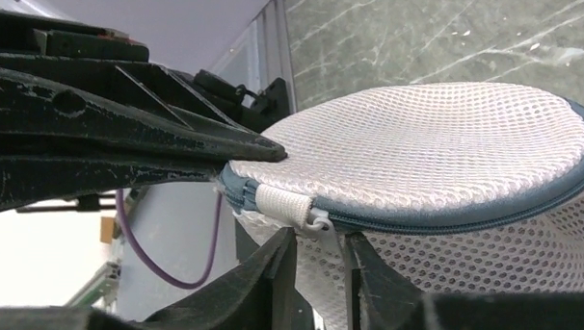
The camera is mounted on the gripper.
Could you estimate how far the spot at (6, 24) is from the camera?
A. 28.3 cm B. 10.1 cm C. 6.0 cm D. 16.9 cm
D. 16.9 cm
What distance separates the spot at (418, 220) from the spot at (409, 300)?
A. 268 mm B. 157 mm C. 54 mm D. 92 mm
C. 54 mm
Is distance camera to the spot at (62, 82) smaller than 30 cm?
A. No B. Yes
B. Yes
